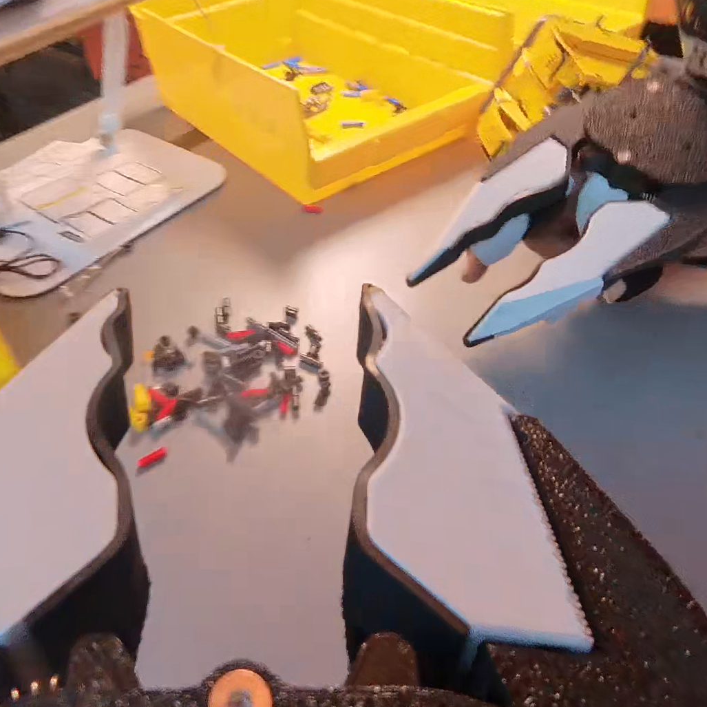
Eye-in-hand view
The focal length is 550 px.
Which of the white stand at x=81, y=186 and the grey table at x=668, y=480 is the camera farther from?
the white stand
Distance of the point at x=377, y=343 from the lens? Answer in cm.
11.9 cm
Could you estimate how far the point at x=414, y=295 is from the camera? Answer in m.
0.396 m
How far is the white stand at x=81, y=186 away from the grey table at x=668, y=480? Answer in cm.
45.9 cm
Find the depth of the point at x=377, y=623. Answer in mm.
77 mm
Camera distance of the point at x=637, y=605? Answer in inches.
2.8 in
